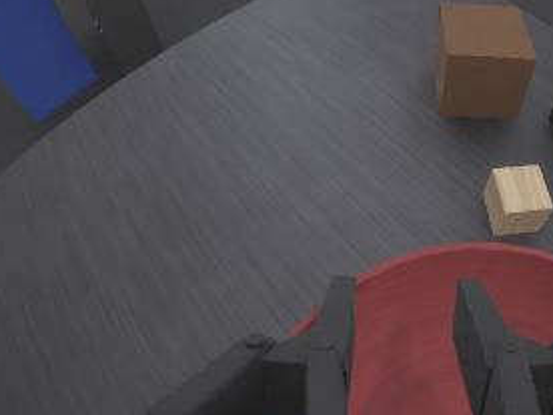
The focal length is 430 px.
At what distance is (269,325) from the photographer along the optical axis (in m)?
0.22

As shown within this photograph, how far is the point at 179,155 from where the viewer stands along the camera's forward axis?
0.29 m

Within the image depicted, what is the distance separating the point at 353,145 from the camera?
0.26 m

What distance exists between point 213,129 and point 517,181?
0.20 m

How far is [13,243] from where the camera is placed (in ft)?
0.94

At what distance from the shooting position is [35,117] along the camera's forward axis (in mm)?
1799

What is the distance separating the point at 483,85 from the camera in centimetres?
22.8

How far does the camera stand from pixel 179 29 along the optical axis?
1.93 metres

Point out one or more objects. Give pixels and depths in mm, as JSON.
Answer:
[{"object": "cube", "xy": [481, 61], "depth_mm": 213}, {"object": "block", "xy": [517, 199], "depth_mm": 191}]

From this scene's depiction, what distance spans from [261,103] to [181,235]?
10.7 centimetres

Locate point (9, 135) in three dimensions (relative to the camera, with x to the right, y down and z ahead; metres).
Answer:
(-1.336, -0.340, 1.857)

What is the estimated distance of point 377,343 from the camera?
0.605 feet

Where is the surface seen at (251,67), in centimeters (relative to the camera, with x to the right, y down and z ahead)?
(-2.2, -10.5, 31.7)
